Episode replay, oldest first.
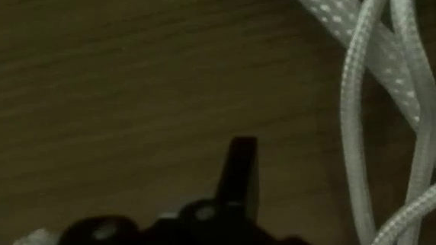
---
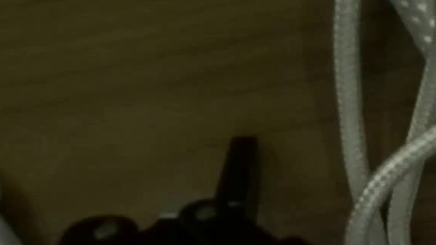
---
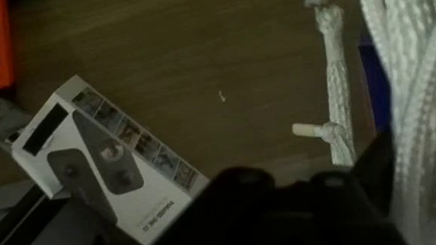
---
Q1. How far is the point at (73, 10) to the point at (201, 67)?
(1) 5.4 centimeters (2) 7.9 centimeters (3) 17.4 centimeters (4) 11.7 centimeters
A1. (3)

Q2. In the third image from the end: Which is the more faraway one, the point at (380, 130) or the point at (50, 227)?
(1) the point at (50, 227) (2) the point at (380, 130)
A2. (1)

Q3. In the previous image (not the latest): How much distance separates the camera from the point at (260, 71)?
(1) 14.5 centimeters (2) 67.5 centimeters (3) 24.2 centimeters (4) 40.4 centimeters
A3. (1)

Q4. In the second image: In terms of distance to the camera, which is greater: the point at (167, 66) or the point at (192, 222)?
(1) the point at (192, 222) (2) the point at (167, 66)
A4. (2)

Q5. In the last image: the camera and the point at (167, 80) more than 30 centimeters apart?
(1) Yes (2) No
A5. (1)

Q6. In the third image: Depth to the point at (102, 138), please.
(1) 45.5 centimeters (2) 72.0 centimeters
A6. (2)

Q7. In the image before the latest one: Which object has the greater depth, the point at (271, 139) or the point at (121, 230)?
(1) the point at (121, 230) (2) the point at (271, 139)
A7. (2)

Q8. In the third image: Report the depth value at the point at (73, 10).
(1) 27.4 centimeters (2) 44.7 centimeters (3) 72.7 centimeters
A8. (3)

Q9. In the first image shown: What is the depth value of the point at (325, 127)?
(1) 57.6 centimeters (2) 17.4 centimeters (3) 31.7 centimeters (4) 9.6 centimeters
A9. (2)

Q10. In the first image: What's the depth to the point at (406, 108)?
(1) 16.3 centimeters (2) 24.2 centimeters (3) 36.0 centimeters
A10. (1)

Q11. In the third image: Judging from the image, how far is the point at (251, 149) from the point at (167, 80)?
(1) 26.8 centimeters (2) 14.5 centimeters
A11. (2)

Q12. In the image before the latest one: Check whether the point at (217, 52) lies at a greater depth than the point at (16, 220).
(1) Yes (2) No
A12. (2)

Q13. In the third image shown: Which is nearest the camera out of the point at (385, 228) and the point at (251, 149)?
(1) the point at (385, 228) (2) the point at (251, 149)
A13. (1)

